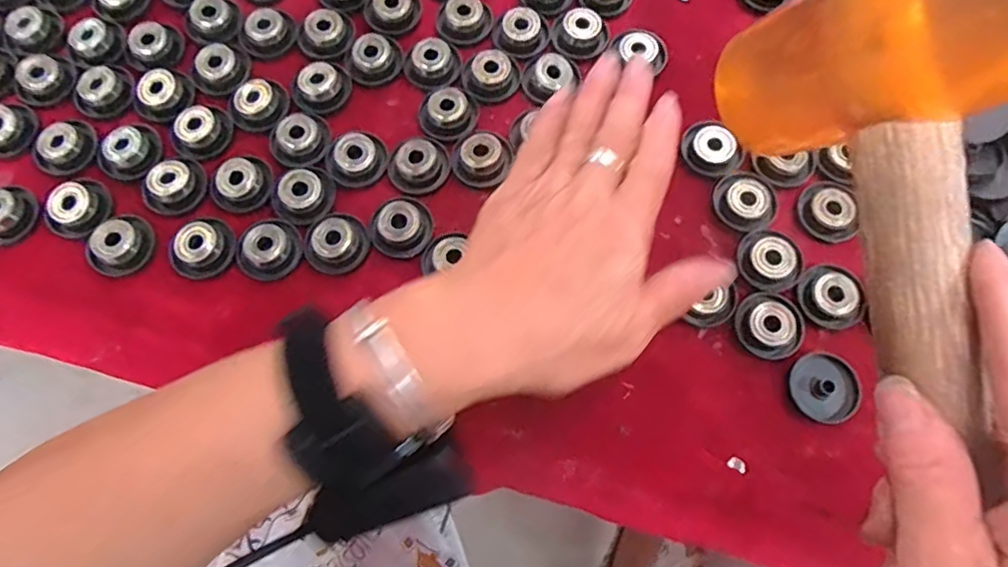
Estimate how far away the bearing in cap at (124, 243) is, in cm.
31.3
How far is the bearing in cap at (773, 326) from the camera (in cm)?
30.1
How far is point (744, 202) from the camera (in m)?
0.317
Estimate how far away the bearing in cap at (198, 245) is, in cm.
31.3
